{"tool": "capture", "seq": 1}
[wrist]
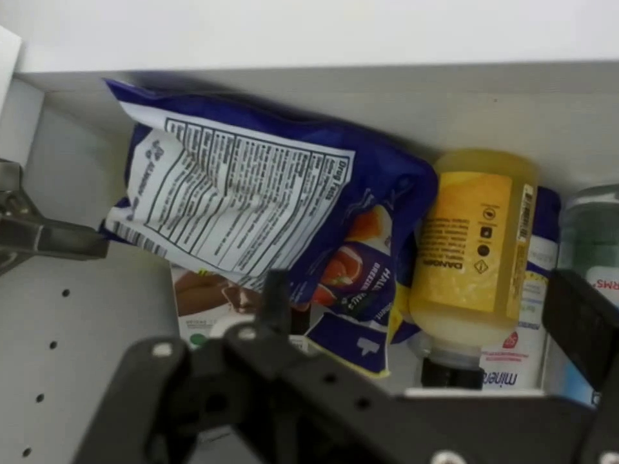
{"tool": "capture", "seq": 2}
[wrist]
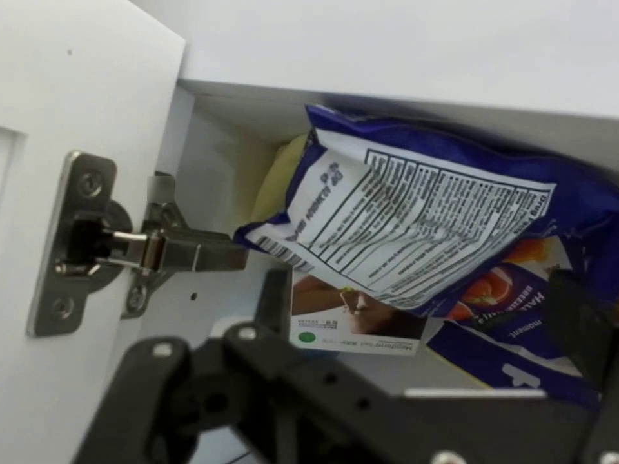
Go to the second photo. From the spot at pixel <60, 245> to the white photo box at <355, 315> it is 21 centimetres.
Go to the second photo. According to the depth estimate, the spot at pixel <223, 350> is 11 centimetres from the camera.
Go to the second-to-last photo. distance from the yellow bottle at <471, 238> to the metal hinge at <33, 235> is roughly 20 centimetres
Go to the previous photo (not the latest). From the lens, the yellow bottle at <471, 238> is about 19 centimetres away.
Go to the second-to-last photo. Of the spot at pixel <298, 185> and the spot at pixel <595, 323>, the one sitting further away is the spot at pixel <298, 185>.
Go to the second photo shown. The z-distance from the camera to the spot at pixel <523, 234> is 22 centimetres.
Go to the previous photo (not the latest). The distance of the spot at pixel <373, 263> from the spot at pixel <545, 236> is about 9 centimetres.
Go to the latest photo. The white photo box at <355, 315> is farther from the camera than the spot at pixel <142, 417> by 25 centimetres.
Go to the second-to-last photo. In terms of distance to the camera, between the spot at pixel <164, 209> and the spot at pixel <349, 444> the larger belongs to the spot at pixel <164, 209>.
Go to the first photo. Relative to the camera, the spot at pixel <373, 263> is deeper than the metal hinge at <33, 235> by 5 centimetres.
